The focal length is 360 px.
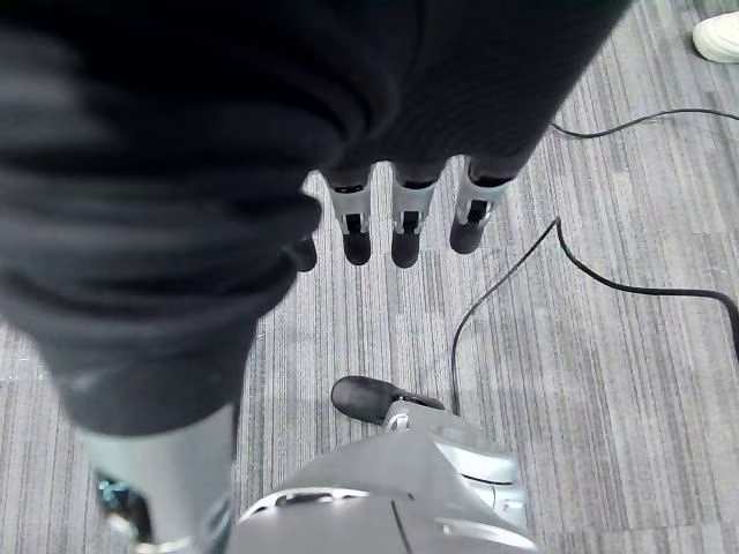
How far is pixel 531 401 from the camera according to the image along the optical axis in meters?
0.63

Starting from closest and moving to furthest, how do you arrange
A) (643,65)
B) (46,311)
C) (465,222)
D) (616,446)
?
(46,311) < (465,222) < (616,446) < (643,65)

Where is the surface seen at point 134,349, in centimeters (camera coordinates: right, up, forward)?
(-3.1, -0.8, 5.3)

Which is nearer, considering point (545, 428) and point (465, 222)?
point (465, 222)

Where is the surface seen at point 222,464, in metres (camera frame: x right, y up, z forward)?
(-0.026, -0.034, 0.074)

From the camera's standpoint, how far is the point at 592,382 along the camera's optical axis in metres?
0.64

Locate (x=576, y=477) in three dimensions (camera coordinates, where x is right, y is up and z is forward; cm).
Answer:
(37.7, -30.3, 61.0)

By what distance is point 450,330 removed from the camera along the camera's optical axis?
2.144 ft

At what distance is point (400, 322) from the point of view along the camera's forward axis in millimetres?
657

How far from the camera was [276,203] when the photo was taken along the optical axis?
2.25 inches

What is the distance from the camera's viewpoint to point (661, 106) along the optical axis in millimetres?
754

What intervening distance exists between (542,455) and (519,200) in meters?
0.46

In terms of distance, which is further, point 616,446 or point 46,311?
point 616,446

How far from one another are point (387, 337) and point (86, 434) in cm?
60.3

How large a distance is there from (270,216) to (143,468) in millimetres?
49

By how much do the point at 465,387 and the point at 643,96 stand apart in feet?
2.38

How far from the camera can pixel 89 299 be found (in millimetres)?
50

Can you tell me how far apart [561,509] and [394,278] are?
47.3cm

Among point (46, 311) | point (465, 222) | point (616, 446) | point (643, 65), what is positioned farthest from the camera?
point (643, 65)

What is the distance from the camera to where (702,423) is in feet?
2.02

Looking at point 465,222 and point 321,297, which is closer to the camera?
point 465,222

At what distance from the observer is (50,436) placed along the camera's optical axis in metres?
0.64
